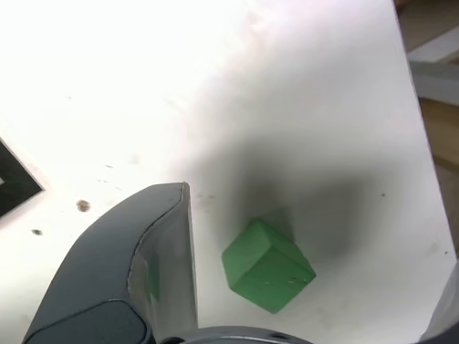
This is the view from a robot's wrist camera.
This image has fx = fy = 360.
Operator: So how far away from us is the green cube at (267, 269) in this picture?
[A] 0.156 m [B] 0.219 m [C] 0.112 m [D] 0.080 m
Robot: B
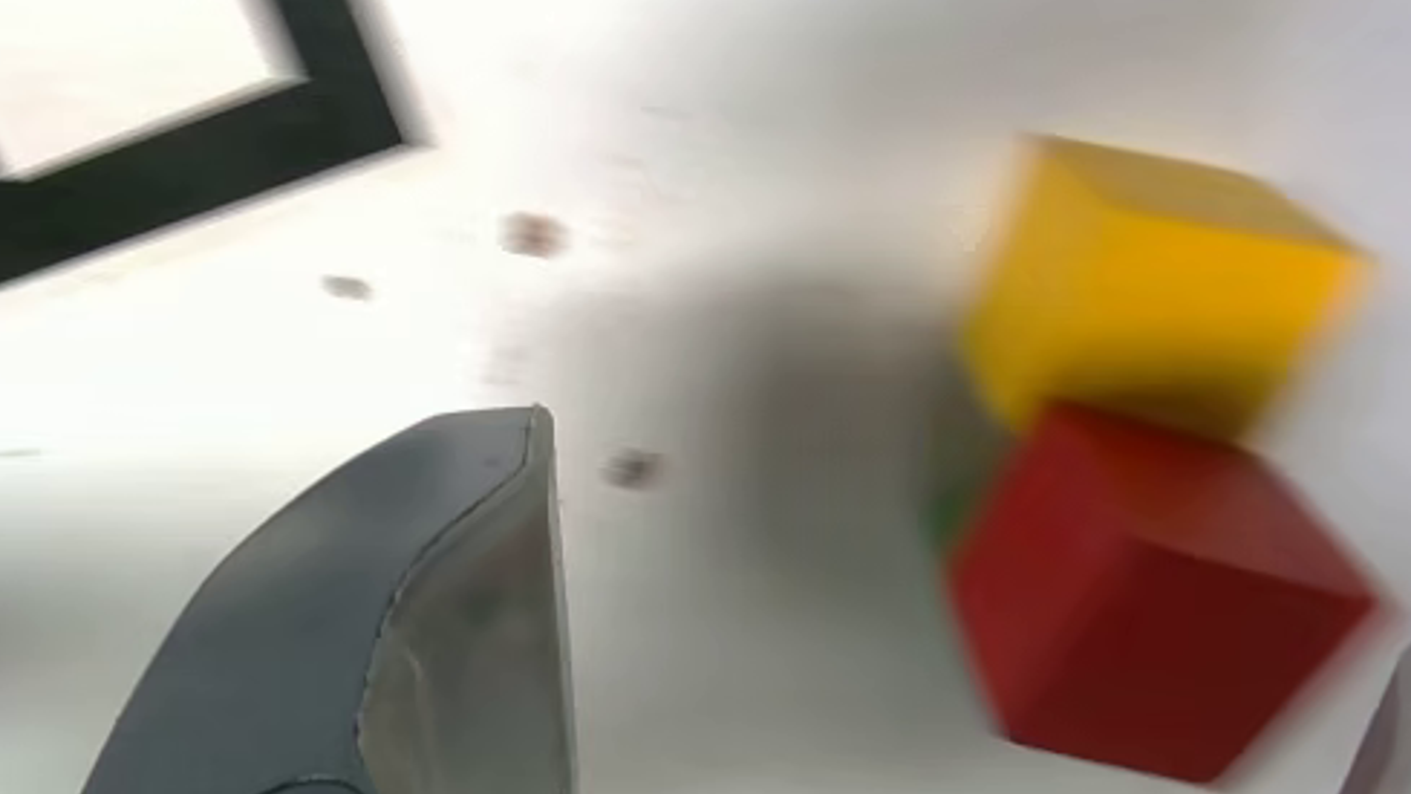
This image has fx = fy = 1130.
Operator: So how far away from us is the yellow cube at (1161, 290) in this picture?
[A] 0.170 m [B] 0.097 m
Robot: A
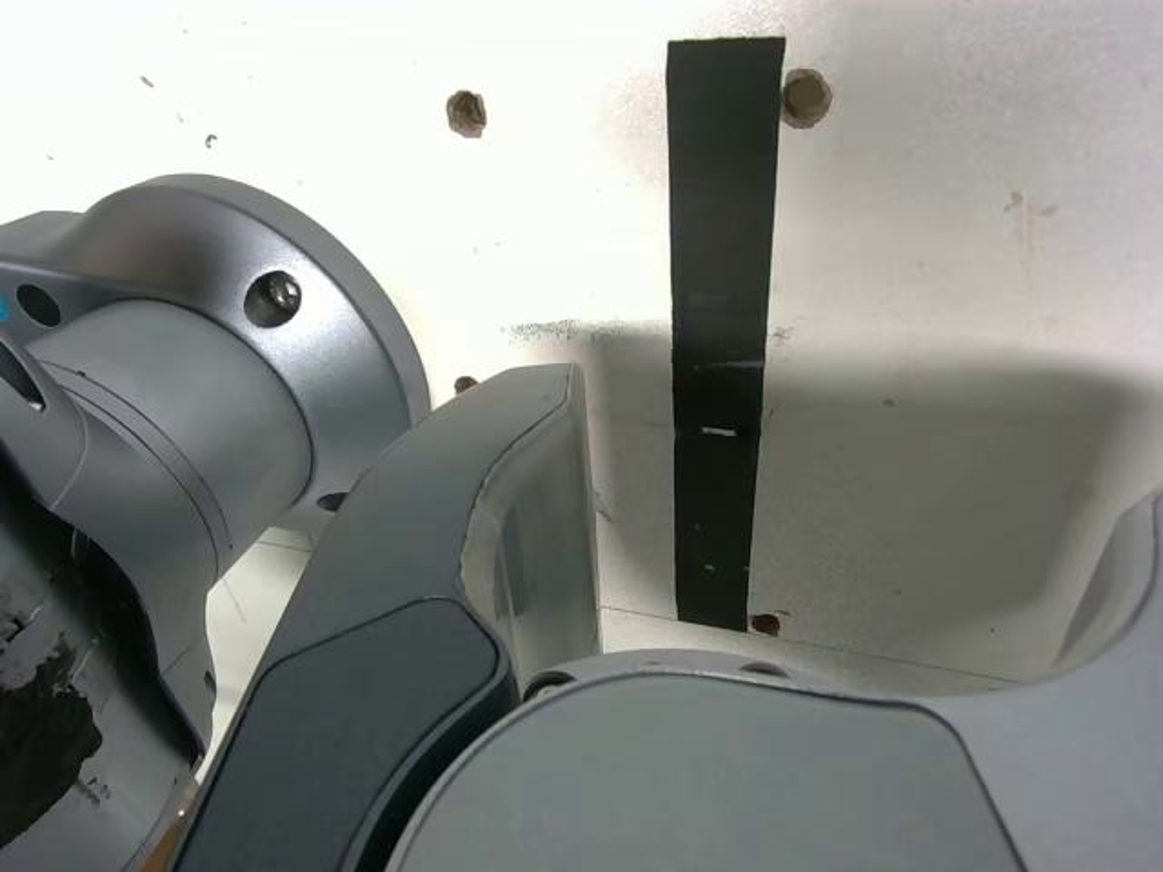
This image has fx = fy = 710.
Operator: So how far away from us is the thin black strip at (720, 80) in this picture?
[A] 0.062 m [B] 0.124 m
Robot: B
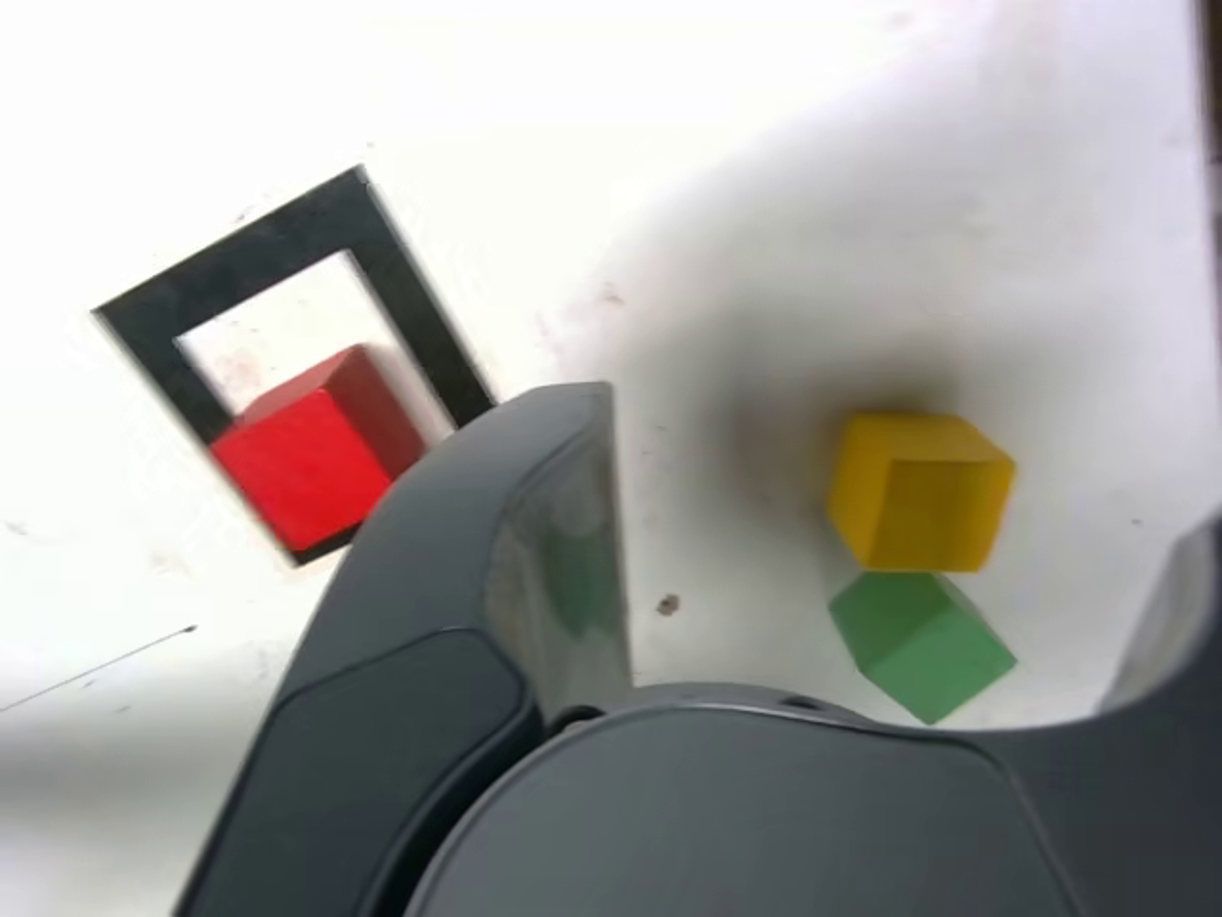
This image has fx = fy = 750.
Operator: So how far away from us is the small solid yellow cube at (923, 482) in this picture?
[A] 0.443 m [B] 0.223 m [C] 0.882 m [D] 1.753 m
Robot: B
